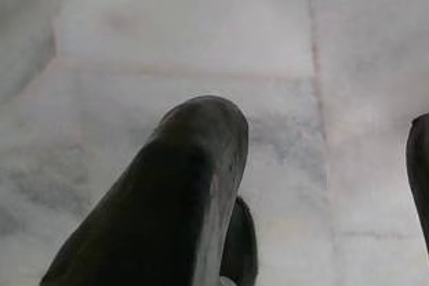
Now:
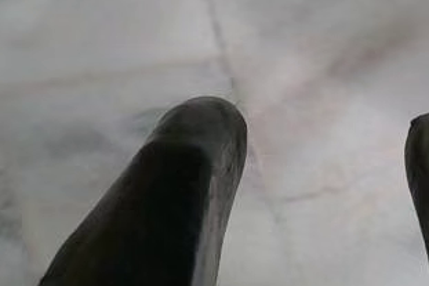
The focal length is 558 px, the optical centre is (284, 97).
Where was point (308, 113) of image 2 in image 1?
[387, 153]
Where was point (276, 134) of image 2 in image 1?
[351, 167]
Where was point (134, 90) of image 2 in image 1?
[221, 93]
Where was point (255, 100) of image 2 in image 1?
[339, 128]
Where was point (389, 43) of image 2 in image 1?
out of view
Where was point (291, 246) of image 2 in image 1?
[344, 282]
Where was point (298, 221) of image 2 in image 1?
[356, 258]
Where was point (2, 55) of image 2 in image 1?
[101, 33]
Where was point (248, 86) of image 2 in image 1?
[335, 113]
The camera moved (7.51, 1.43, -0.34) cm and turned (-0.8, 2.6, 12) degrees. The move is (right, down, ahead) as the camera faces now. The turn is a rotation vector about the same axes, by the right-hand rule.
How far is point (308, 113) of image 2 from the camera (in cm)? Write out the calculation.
Match in image 1: (387, 153)
Lens distortion: small
Without the rotation = (387, 153) rotated by (0.8, -2.6, -12) degrees = (370, 125)
Parallax in x = 370 - 308 = 62 px
Pixels from centre = 370 - 284 = 86 px
Depth = (focal length × move right - pixels from centre × move ahead) / parallax = (558 × 7.51 - 86 × (-0.34)) / 62 = (4190.58 - (-29.24)) / 62 = 4219.82 / 62 = 68.1 cm
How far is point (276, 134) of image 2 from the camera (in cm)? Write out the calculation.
Match in image 1: (351, 167)
Lens distortion: small
Without the rotation = (351, 167) rotated by (0.8, -2.6, -12) degrees = (338, 146)
Parallax in x = 338 - 276 = 62 px
Pixels from centre = 338 - 284 = 54 px
Depth = (focal length × move right - pixels from centre × move ahead) / parallax = (558 × 7.51 - 54 × (-0.34)) / 62 = (4190.58 - (-18.36)) / 62 = 4208.94 / 62 = 67.9 cm
